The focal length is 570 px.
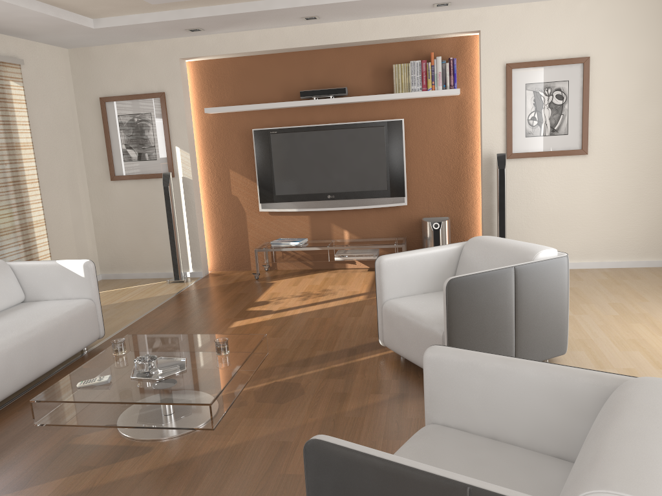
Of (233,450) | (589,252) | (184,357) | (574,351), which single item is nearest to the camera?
(233,450)

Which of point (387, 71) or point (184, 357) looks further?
point (387, 71)

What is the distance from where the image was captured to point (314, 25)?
5.59 m

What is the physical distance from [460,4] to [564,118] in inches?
56.2

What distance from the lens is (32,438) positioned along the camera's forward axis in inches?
116

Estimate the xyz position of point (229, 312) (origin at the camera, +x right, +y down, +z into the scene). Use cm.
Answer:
(-88, 55, 493)

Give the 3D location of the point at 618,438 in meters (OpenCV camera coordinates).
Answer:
(0.66, 0.44, 1.32)

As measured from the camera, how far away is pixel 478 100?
571cm

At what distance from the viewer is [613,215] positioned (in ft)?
18.0

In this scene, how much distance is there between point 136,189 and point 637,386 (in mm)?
5625

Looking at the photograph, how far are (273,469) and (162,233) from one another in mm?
4246

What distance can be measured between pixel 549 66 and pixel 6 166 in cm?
501

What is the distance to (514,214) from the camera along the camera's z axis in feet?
18.5

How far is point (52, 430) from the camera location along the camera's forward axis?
3.02 m

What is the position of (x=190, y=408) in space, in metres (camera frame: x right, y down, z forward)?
(-0.68, 0.78, 2.77)

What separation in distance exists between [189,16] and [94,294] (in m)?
2.53

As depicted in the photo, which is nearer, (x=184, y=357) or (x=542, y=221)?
(x=184, y=357)

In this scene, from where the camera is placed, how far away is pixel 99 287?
6.12 metres

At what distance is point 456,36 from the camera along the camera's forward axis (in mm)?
5622

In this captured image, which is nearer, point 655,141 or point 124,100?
point 655,141

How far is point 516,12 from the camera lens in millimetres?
5271

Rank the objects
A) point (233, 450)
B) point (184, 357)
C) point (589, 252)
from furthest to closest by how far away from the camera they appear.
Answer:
point (589, 252), point (184, 357), point (233, 450)

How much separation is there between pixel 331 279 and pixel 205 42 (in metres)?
2.71
